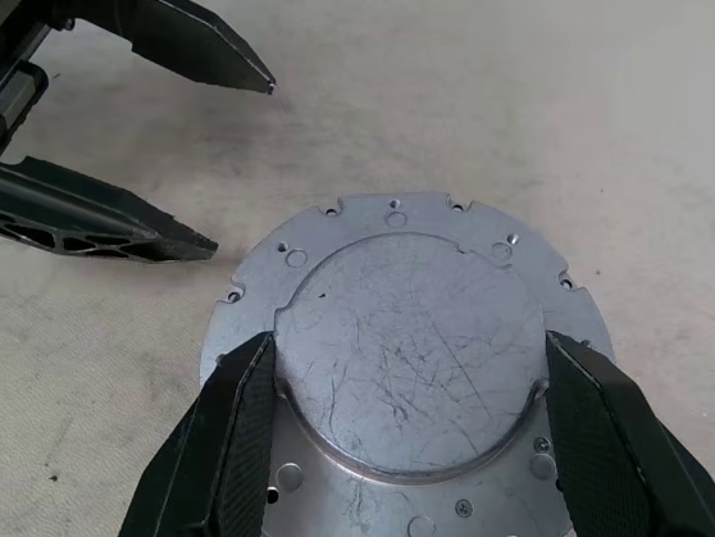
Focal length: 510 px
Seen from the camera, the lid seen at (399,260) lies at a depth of 112 mm.
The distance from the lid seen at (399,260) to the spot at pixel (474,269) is 16 mm.
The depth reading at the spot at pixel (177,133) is 191 mm.
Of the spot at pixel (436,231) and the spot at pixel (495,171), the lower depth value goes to the spot at pixel (436,231).
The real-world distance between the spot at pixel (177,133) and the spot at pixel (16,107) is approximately 64 mm.
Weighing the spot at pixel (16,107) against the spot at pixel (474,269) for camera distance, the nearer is the spot at pixel (474,269).
